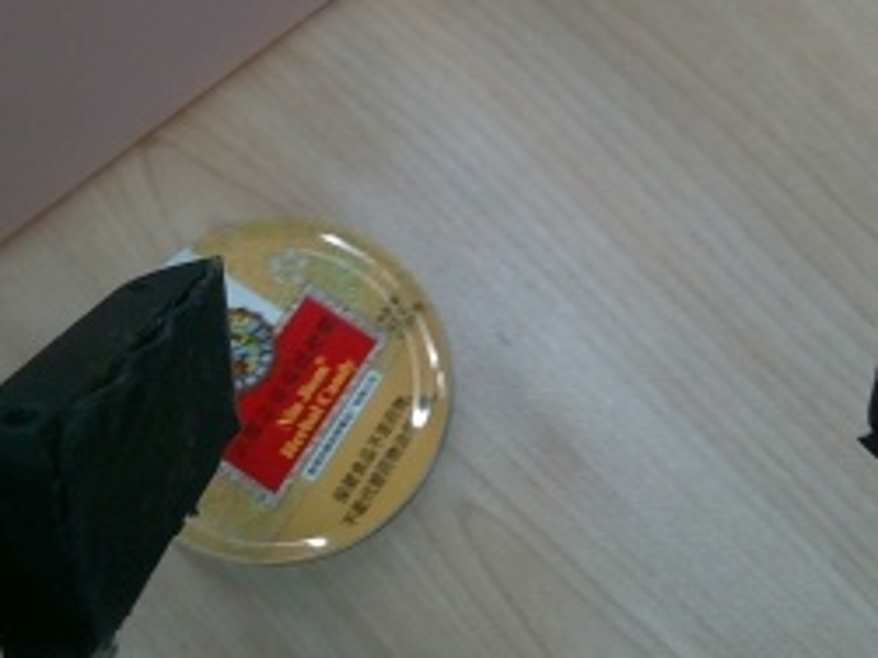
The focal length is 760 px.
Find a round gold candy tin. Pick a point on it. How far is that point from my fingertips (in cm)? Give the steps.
Where the fingertips would meet: pixel (545, 288), depth ≈ 11.2 cm
Round gold candy tin: pixel (341, 358), depth ≈ 15.4 cm
Ahead = object depth − fingertip depth = 15.4 − 11.2 = 4.2 cm
Right of the fingertips ≈ -3.8 cm
Down from the fingertips ≈ 1.7 cm
Straight-line distance = √(ahead² + right² + down²) = √(4.2² + (-3.8)² + 1.7²) = 5.9 cm
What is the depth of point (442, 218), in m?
0.192
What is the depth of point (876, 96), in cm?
21.7
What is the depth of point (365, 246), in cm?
16.2
